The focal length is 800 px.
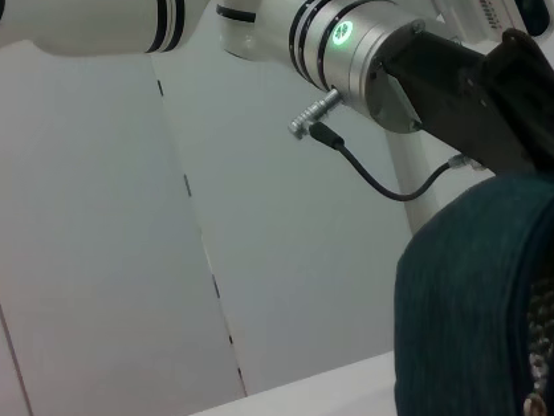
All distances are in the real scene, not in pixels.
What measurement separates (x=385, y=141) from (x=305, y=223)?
0.19 meters

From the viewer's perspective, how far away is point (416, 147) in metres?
1.25

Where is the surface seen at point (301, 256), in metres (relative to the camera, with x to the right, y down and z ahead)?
(0.041, 0.080, 1.332)

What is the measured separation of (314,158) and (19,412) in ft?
2.17

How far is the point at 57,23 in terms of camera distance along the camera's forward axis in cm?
44.8

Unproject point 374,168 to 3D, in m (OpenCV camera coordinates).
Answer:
(0.156, -0.063, 1.284)

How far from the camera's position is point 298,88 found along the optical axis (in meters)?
1.27

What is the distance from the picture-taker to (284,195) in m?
1.31

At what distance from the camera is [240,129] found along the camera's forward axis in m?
1.30

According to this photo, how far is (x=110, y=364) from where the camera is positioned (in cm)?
139.2

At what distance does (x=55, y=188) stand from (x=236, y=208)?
310 mm

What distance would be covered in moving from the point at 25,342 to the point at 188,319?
0.907ft

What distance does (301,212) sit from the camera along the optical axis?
1.31 metres

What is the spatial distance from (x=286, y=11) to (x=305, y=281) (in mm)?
915

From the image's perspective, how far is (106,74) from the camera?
132.2 cm

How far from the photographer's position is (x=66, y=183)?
135.5 cm

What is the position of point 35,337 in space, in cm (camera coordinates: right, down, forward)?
(-41.0, 21.9, 137.7)

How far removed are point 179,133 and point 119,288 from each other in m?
0.29
